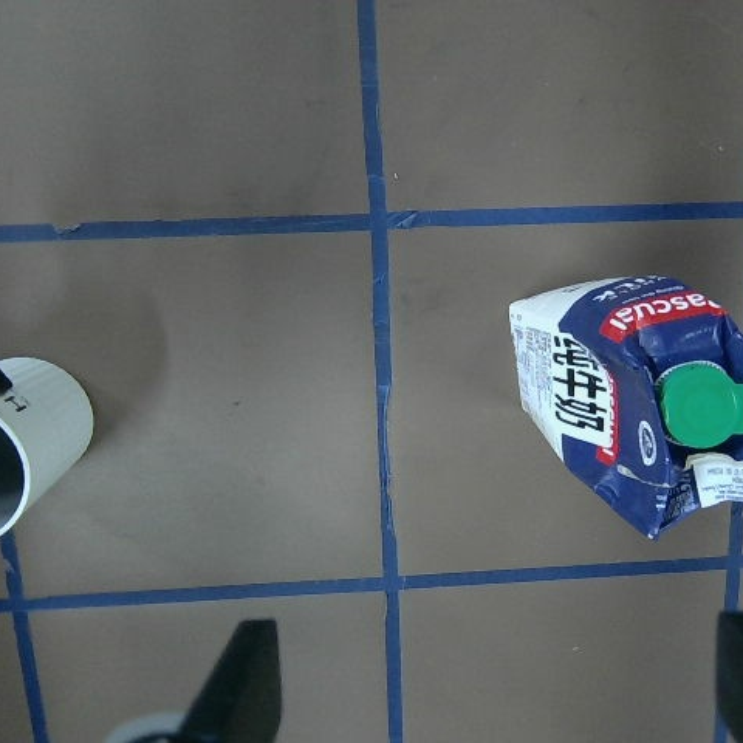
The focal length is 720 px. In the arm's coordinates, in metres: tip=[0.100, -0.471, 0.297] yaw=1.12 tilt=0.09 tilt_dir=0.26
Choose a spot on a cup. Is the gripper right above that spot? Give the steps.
Cup: pixel (22, 437)
Going straight down, the gripper lands at: (432, 389)
Gap right in the image ≈ -0.208 m
Gap up in the image ≈ 0.000 m
Image right, in the arm's axes = (cos(yaw), sin(yaw)) = (cos(1.12), sin(1.12)) = (0.436, 0.900)
Image up, in the arm's axes = (-sin(yaw), cos(yaw)) = (-0.900, 0.436)
Move = gap right × image right + gap up × image up = -0.208 × (0.436, 0.900) + 0.000 × (-0.900, 0.436) = (-0.091, -0.187) m
New position = tip + move = (0.100, -0.471) + (-0.091, -0.187) = (0.009, -0.658) m
Distance to move = √((-0.091)² + (-0.187)²) = 0.208 m
Lined up (within 0.02 m)? 0.208 ≥ 0.02, so no
